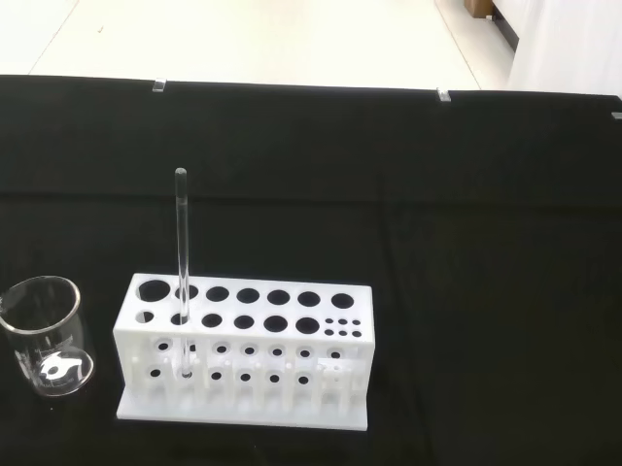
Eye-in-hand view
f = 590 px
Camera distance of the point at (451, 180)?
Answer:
86.0 cm.
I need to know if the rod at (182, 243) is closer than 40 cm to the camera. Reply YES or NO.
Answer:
NO.
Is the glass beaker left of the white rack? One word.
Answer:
Yes
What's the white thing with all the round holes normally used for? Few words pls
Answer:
Holding test tubes upright
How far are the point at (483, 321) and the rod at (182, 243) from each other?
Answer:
35.7 cm.
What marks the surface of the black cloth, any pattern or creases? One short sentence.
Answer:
The black cloth is plain with faint fold creases.
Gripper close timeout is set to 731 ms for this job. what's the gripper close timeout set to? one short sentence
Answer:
The gripper close timeout is 731 ms.
